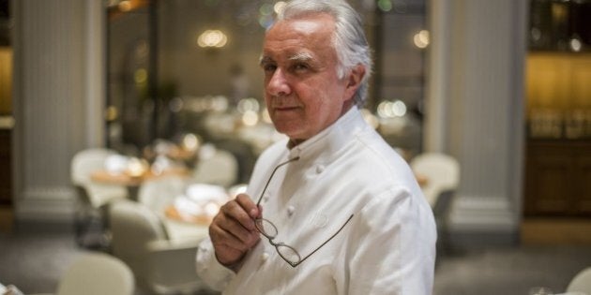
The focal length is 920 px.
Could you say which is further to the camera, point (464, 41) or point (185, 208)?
point (464, 41)

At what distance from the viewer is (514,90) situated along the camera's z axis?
8.07 metres

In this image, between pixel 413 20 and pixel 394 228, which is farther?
pixel 413 20

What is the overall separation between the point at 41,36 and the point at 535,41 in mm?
4669

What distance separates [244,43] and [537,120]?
9.07m

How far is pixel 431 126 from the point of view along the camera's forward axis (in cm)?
824

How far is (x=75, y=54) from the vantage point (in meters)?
8.26

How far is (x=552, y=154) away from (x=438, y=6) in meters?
2.05

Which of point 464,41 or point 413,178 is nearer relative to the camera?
point 413,178

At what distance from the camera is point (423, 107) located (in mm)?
8539

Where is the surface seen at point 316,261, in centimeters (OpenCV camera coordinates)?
(4, 20, 159)

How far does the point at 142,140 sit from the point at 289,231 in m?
9.24

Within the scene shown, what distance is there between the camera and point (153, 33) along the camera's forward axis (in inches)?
421

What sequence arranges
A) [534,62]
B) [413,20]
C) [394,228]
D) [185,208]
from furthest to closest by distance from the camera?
[413,20], [534,62], [185,208], [394,228]

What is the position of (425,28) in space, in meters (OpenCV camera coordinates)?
(1.21, -1.11, 8.53)

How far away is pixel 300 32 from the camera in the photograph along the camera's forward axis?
1611 mm

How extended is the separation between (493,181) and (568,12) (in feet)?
6.91

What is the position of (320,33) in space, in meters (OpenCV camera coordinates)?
(0.04, -0.20, 1.61)

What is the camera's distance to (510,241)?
8062 millimetres

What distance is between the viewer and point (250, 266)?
1751mm

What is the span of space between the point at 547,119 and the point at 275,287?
8156 mm

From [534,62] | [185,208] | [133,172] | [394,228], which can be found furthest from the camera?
[534,62]

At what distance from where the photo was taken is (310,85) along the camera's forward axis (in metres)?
1.61
